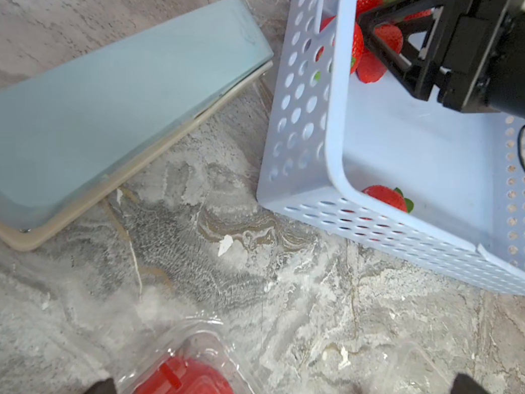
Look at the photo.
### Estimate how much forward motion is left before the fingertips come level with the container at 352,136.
Around 200 mm to go.

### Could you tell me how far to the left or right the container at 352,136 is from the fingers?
Probably 57 mm to the right.

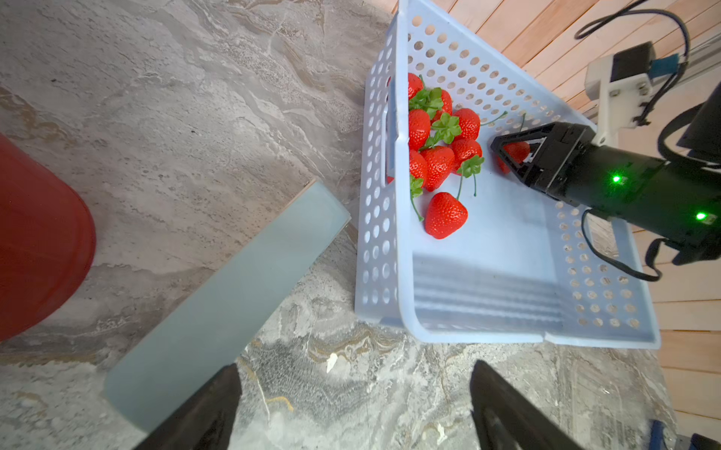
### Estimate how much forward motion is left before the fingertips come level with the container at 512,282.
Around 179 mm to go.

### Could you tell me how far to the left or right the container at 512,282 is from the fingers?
Probably 188 mm to the right.

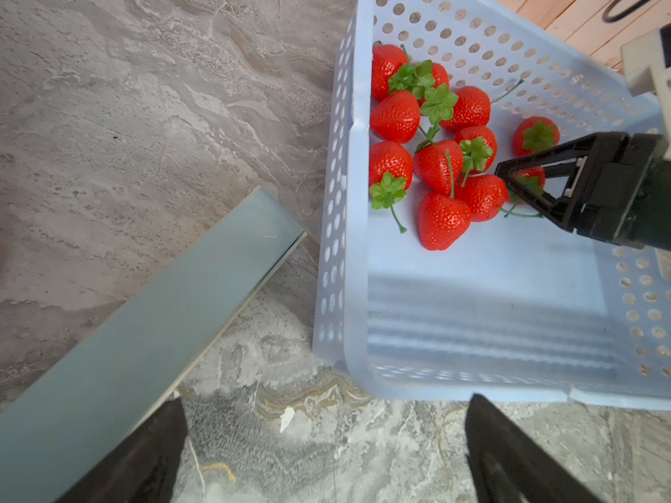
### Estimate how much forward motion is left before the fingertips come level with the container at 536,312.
Around 149 mm to go.

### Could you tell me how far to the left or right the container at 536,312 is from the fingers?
Probably 187 mm to the right.

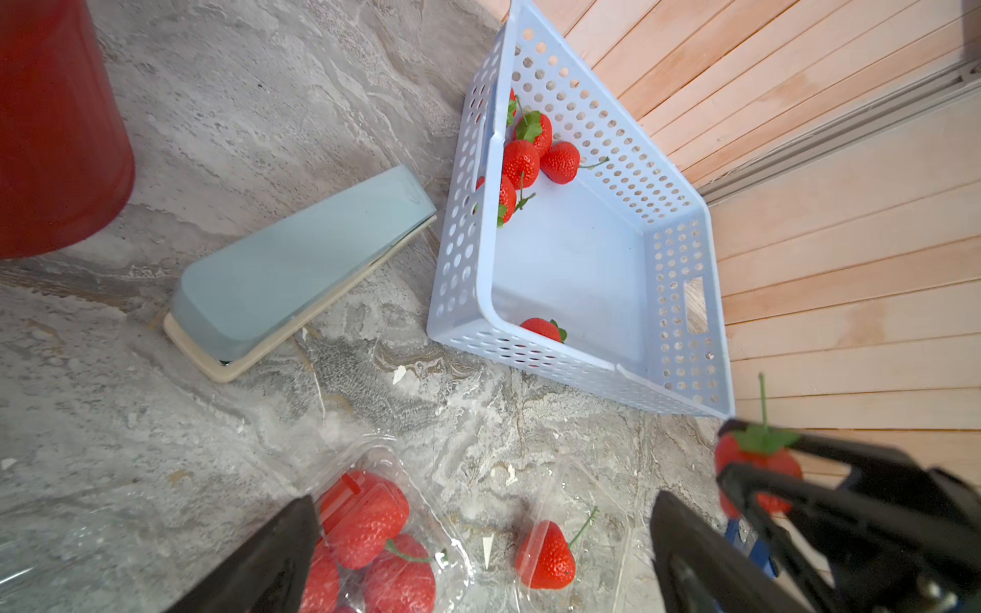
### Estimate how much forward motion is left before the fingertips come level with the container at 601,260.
Around 322 mm to go.

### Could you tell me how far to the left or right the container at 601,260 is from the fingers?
Probably 140 mm to the right.

